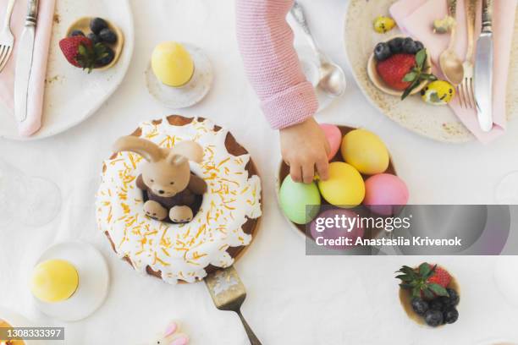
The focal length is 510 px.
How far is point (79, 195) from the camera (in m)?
0.61
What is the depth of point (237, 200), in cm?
53.4
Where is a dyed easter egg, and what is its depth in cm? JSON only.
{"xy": [336, 228], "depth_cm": 53.9}
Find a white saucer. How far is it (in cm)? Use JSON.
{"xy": [86, 282], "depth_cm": 57.7}
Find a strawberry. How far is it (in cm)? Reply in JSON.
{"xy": [405, 71], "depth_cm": 57.0}
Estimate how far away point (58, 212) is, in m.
0.61
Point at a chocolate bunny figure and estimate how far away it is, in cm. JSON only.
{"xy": [167, 177], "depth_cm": 45.1}
